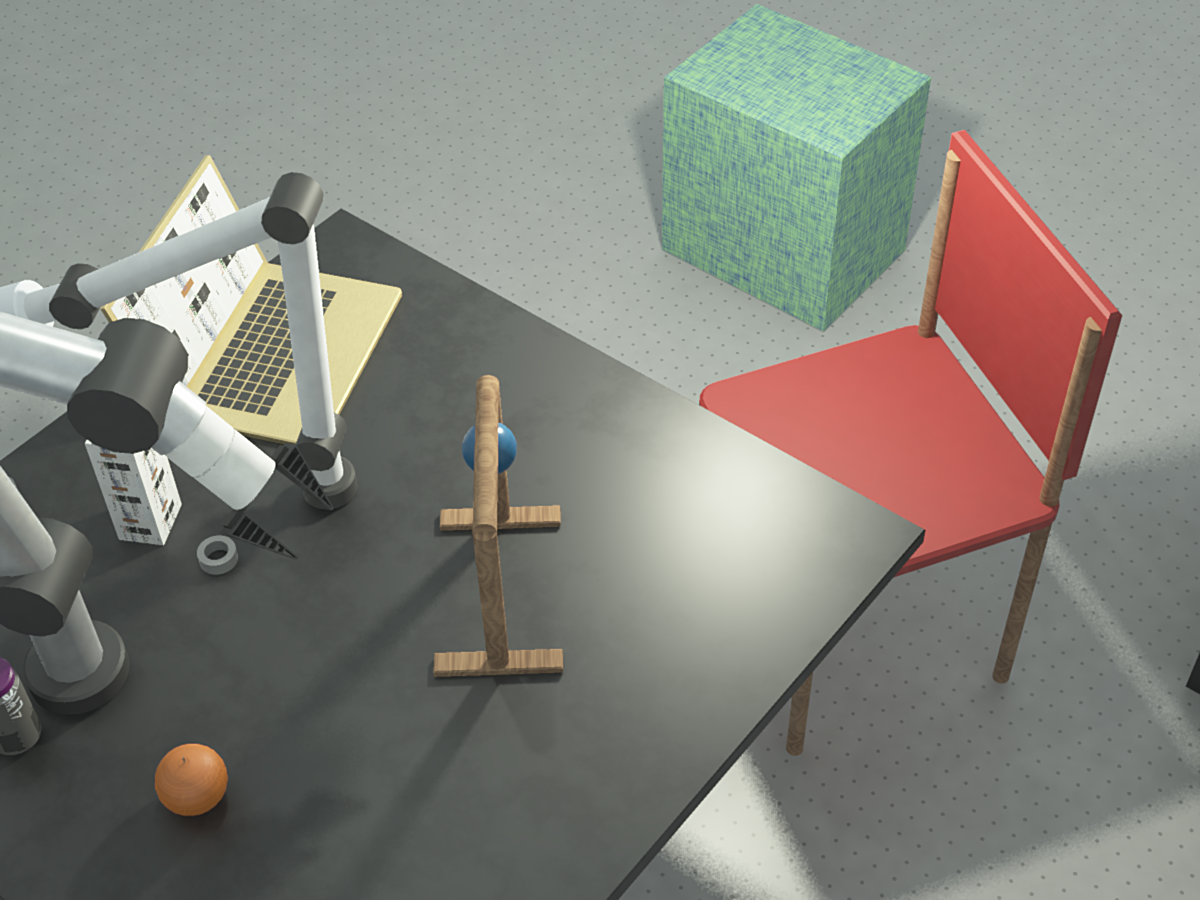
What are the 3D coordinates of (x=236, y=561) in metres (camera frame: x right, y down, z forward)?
(-0.477, 0.146, 2.271)

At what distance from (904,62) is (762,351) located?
1026 mm

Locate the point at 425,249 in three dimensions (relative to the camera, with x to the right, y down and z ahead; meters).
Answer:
(-0.367, -0.422, 3.641)

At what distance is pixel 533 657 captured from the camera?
2149 millimetres

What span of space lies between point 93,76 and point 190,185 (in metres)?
1.781

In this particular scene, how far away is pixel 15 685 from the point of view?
2016 millimetres

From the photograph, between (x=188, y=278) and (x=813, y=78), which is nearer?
(x=188, y=278)

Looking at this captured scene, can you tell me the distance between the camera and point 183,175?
3.818 metres

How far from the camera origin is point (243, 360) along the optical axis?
2506 mm

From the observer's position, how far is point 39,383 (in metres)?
1.716

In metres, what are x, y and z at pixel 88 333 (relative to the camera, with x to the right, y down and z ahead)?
(-1.031, -0.235, 3.489)

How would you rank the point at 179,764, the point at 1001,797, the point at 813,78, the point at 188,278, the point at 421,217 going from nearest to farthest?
the point at 179,764 < the point at 188,278 < the point at 1001,797 < the point at 813,78 < the point at 421,217

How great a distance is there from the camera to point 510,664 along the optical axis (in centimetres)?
214.3

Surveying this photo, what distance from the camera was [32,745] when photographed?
6.832 ft

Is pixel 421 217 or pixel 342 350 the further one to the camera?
pixel 421 217

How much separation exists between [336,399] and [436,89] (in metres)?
1.738

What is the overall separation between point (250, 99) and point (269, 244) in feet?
1.695

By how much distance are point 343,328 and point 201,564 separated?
46.0 centimetres

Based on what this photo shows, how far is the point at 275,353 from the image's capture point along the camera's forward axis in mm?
2514

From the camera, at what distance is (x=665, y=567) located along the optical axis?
7.398 ft

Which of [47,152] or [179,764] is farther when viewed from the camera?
[47,152]

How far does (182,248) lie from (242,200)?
176.9 centimetres

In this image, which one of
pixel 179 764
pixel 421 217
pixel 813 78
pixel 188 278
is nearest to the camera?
pixel 179 764
